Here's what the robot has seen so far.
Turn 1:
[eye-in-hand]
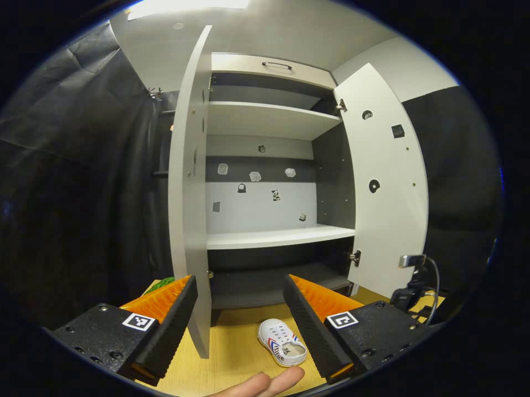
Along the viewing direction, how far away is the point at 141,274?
71.0 centimeters or so.
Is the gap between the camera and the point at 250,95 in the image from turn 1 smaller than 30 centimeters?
no
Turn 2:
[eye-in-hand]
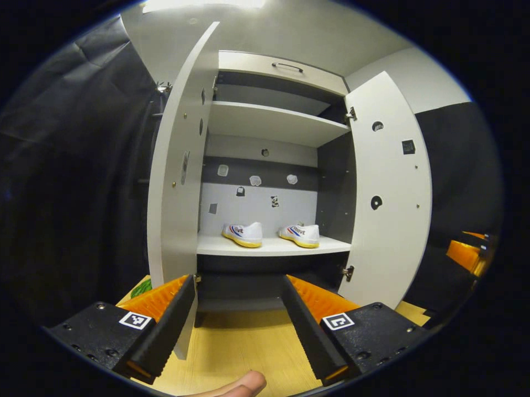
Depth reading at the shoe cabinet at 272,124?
Around 59.6 centimeters.
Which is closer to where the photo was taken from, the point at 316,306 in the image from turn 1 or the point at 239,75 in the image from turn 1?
Should be the point at 316,306 in the image from turn 1.
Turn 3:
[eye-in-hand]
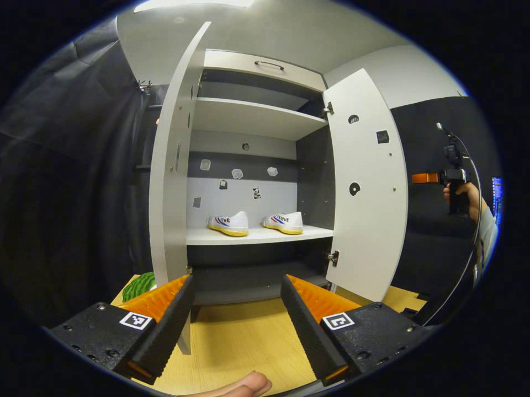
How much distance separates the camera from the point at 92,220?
Looks like 45.1 centimeters.
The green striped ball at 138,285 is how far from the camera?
38.7 centimeters or so.
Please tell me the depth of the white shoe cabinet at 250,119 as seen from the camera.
61.4 centimeters, roughly.
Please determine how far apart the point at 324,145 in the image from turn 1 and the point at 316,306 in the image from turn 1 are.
That's roughly 76.7 centimeters.
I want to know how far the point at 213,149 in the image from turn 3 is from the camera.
72.6 centimeters from the camera.
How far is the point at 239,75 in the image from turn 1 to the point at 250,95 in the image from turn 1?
Close to 15.5 centimeters.
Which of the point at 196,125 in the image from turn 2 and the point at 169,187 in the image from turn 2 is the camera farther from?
The point at 196,125 in the image from turn 2 is the farther one.
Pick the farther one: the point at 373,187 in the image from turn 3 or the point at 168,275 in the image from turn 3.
The point at 373,187 in the image from turn 3 is further away.
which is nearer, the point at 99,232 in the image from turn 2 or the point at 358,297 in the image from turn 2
Should be the point at 358,297 in the image from turn 2.
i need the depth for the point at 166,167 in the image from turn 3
Close to 15.9 centimeters.
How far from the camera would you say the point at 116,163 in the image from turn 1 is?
The camera is 57.3 centimeters from the point at 116,163 in the image from turn 1.
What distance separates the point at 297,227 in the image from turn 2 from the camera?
Its depth is about 54.2 centimeters.
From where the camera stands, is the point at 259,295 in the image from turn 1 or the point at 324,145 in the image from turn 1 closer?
The point at 259,295 in the image from turn 1.
